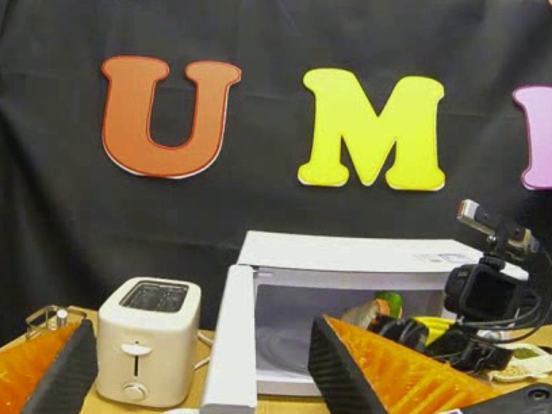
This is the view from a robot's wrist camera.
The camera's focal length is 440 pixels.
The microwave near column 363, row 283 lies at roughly 0.539 metres from the camera.
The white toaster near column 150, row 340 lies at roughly 0.487 metres from the camera.
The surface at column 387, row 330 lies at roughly 0.357 metres from the camera.
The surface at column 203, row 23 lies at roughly 0.908 metres from the camera.
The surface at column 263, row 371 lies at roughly 0.583 metres from the camera.
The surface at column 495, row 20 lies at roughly 0.944 metres from the camera.
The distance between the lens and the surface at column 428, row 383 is 0.107 metres.
